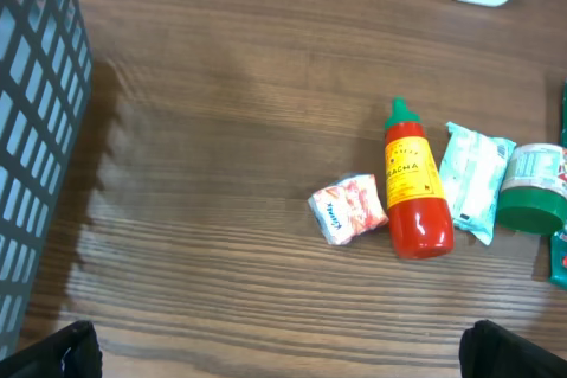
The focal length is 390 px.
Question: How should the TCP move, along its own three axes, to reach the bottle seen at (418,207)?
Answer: 12.7 cm right, then 9.3 cm down, then 26.1 cm forward

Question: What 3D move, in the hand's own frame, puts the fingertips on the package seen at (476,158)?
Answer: 21.3 cm right, then 7.0 cm down, then 33.9 cm forward

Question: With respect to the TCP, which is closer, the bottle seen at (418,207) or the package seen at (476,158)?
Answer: The bottle

